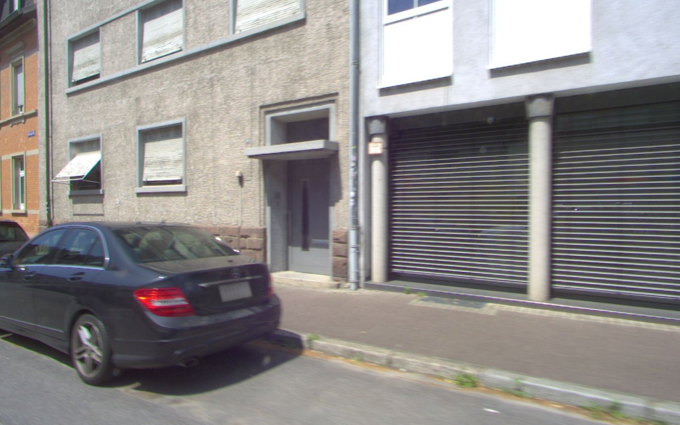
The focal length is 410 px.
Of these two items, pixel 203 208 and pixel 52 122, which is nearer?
pixel 203 208

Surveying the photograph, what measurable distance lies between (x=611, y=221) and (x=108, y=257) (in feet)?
20.0

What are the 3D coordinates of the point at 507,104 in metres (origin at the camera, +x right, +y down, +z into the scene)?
(2.44, -1.51, 6.12)

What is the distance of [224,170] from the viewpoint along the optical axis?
29.1 feet

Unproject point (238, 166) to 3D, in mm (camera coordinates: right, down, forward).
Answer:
(-2152, -935, 8661)

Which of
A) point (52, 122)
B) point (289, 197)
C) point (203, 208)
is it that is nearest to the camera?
point (289, 197)

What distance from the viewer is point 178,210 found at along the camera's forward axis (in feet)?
32.0

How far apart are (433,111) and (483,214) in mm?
1748

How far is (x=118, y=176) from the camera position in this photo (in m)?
11.1

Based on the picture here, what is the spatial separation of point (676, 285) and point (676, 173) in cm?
133

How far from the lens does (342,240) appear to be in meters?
7.21

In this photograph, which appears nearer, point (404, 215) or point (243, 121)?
point (404, 215)

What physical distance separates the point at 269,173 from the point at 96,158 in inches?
261

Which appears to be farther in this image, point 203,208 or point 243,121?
point 203,208

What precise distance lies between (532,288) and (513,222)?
3.30 ft

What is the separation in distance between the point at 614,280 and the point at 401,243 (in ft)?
10.2

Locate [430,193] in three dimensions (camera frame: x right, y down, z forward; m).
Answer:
(1.52, -0.31, 6.99)

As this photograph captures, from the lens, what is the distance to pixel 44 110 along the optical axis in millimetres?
13503

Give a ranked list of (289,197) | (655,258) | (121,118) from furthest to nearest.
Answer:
(121,118) → (289,197) → (655,258)

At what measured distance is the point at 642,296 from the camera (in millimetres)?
5328

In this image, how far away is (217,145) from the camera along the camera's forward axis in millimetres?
8951

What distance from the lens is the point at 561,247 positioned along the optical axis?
19.5ft

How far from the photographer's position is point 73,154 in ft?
41.1
